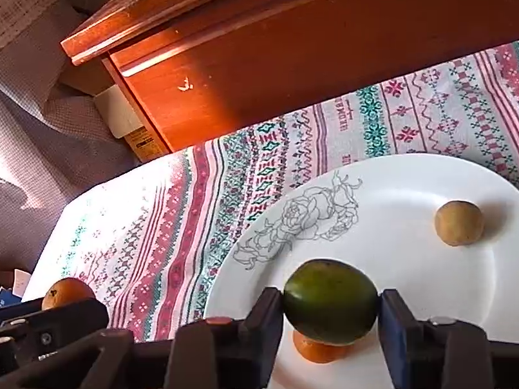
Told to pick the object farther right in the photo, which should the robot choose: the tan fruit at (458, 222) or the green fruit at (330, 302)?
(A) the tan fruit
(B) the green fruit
A
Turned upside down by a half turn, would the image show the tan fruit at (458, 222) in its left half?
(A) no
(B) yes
B
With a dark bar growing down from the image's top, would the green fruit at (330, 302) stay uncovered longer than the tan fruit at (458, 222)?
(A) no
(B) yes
B
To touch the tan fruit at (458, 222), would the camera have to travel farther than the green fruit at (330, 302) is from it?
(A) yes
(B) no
A
